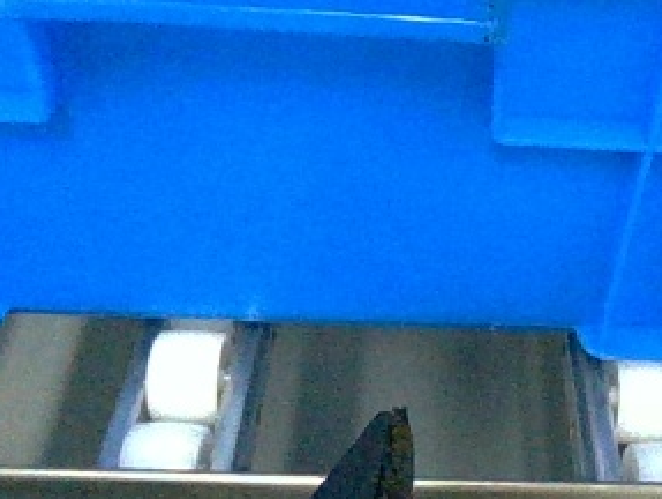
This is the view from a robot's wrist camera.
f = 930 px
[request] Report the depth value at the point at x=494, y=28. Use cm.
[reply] 18.5 cm
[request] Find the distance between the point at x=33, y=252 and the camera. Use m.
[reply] 0.269 m
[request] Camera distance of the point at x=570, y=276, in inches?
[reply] 10.1 in
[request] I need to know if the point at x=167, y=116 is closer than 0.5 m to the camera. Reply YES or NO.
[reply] YES
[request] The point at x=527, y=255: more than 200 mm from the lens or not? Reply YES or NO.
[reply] YES
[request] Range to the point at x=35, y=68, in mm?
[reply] 217 mm
